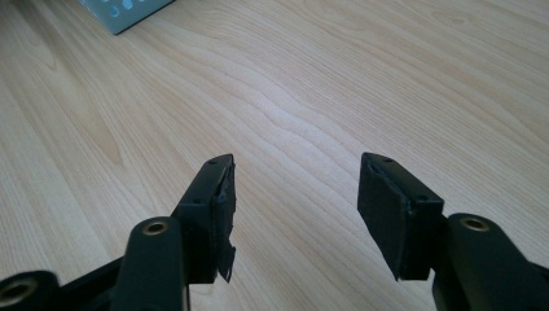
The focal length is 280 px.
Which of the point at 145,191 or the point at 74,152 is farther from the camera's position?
the point at 74,152

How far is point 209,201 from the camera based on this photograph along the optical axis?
72 mm

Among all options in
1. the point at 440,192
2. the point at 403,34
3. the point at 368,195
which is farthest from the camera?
the point at 403,34

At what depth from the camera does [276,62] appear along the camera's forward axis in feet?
0.82

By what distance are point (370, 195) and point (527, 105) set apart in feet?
0.66

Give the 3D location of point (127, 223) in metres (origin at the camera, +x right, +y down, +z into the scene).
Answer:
(-0.100, 0.047, 0.191)

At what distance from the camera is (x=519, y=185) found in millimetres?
181

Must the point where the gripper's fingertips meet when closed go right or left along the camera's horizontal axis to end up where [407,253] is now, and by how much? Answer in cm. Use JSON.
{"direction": "right", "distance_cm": 2.6}

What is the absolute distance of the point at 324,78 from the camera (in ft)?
0.78

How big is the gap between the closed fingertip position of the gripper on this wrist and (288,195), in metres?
0.08

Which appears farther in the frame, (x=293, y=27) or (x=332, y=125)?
(x=293, y=27)

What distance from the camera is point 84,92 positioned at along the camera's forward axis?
9.98 inches

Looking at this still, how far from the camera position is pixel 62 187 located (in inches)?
8.24

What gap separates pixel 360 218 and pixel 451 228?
11.7 centimetres

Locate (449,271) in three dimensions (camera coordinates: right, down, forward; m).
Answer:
(0.040, 0.027, 0.064)

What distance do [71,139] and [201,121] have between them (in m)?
0.11

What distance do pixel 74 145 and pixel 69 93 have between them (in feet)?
0.20

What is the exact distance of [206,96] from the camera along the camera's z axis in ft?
0.78

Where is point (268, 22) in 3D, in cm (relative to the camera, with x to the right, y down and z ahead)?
(-0.5, -13.0, 27.5)

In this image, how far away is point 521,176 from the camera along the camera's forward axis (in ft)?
0.60

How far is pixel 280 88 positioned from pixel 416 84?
109 millimetres

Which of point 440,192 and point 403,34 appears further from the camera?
point 403,34

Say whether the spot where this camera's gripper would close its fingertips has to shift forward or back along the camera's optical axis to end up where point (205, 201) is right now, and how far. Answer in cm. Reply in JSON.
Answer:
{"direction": "back", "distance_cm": 4.0}

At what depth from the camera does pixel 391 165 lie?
8.9 centimetres

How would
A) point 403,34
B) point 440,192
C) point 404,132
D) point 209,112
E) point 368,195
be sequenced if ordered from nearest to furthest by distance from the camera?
point 368,195 → point 440,192 → point 404,132 → point 209,112 → point 403,34

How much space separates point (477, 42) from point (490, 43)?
0.40 inches

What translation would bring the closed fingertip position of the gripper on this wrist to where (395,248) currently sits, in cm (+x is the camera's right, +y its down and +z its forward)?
(2.4, 1.9, -3.7)
